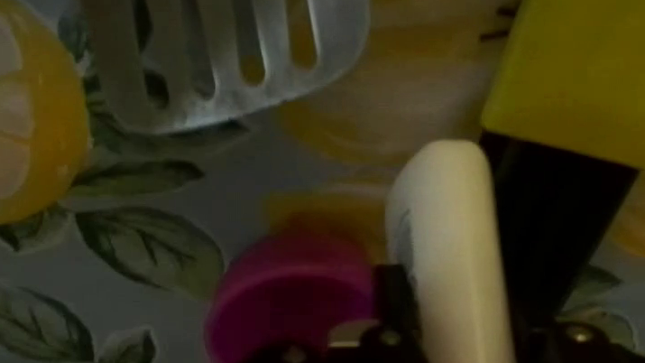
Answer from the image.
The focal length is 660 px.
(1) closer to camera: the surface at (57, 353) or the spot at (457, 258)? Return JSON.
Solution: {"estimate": "spot at (457, 258)"}
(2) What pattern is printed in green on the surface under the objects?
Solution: Leaves
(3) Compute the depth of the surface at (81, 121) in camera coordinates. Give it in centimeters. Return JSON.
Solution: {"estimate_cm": 19}
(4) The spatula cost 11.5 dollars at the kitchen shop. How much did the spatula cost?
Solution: The spatula cost 11.5 dollars.
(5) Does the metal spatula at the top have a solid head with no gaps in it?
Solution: No, its head has slots.
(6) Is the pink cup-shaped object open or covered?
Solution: It is open, with no cover over it.
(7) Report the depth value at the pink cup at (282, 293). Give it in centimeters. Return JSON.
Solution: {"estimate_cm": 20}
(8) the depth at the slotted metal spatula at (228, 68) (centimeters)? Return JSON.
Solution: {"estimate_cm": 16}
